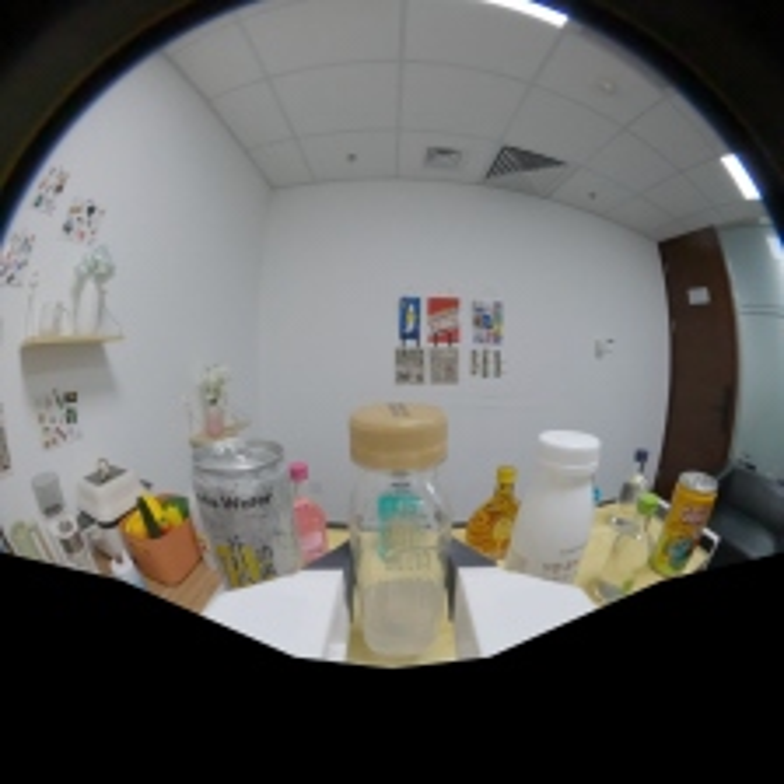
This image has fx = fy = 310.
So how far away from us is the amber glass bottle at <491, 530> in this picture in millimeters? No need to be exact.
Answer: 254 mm
